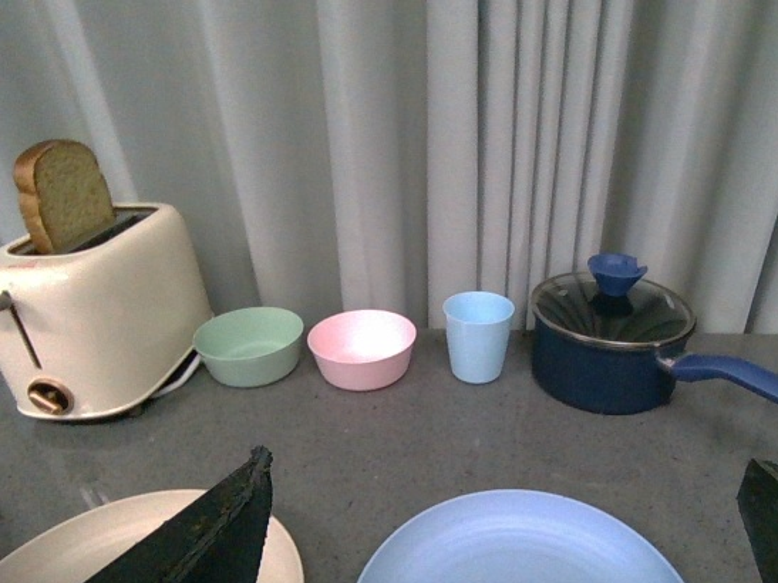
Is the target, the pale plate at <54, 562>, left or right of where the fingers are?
left
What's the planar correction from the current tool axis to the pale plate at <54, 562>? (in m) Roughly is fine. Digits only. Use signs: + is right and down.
(-0.29, 0.25)
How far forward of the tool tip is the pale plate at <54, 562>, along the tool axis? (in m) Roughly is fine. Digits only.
0.18
